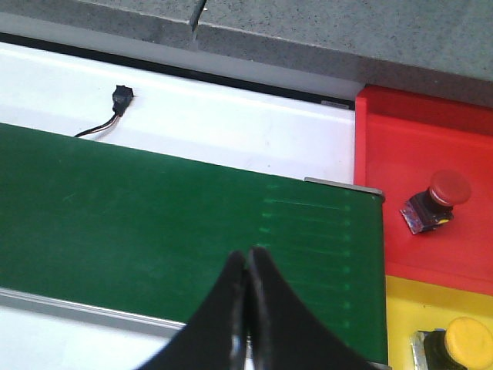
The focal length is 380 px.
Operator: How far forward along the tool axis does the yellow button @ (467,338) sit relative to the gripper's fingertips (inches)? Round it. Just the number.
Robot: 5
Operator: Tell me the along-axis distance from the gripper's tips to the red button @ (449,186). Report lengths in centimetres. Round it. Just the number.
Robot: 24
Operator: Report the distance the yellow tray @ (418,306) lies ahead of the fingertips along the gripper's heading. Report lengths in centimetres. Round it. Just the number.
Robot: 21
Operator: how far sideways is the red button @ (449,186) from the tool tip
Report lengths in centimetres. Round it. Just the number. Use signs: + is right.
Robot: 19
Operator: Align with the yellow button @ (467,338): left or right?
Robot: right
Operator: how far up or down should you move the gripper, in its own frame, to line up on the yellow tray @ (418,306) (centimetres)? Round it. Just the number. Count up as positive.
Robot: -18
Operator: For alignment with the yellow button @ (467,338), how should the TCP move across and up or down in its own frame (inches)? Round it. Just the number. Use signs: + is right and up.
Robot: 7, -6
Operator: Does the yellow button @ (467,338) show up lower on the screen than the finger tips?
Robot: yes
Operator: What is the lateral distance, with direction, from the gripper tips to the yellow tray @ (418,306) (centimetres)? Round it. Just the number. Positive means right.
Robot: 17
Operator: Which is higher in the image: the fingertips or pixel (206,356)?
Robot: the fingertips
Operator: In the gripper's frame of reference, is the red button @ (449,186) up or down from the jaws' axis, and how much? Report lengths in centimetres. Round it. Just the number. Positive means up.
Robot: -7
